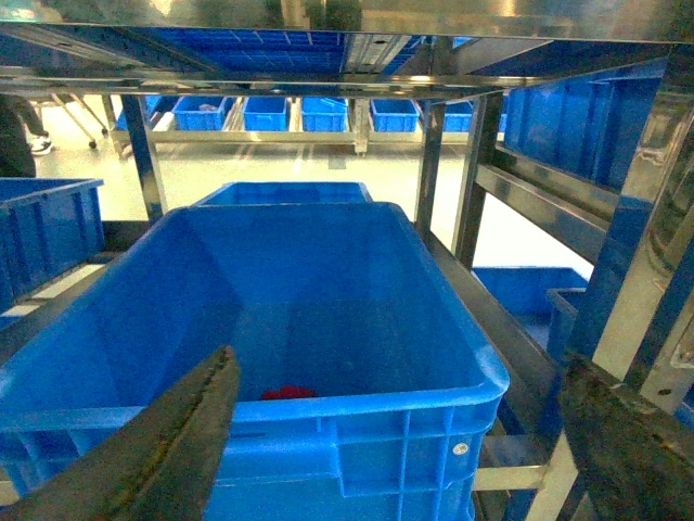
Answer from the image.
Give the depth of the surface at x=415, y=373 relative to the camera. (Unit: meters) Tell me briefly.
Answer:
It's 0.492 m away.
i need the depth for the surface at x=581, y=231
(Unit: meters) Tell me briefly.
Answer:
I'd estimate 0.597 m.
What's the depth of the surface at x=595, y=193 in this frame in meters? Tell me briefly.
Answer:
Around 0.608 m.
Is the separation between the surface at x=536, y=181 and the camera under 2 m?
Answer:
yes
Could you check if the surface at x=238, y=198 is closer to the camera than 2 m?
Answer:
yes
